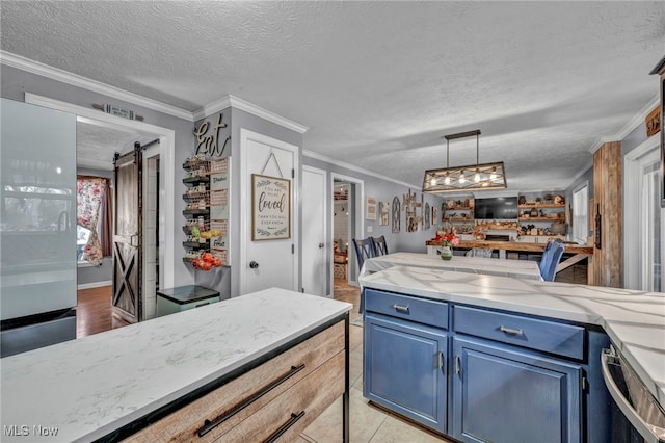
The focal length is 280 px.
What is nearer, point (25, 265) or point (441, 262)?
point (25, 265)

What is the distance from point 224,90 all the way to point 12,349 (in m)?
2.01

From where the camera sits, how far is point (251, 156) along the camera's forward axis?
254cm

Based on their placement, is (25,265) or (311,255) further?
(311,255)

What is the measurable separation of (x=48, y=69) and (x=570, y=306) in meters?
3.50

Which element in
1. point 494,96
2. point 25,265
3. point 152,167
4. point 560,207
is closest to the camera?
point 25,265

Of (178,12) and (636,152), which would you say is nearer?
(178,12)

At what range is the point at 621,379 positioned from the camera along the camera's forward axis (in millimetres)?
1018

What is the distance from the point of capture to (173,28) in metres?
1.51

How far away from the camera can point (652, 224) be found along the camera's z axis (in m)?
2.80

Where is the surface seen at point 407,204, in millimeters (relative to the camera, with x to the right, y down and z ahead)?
(2044, -465, 7469)

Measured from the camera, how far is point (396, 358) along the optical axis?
5.83 feet

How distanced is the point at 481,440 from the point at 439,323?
2.07 ft

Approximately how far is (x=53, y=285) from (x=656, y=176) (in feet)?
15.8

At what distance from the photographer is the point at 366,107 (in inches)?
101

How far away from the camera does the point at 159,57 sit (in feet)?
5.86

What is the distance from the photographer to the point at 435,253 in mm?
4707

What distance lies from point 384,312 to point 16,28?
2687 mm

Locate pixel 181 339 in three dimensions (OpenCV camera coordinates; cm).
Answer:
(-56, 44, 102)

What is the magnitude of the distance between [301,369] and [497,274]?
8.47 feet

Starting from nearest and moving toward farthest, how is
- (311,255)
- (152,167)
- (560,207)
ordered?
(152,167)
(311,255)
(560,207)

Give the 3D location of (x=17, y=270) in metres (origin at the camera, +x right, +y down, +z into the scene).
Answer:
(-1.42, 0.22, 1.24)

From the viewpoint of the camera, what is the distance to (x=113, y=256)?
390 cm
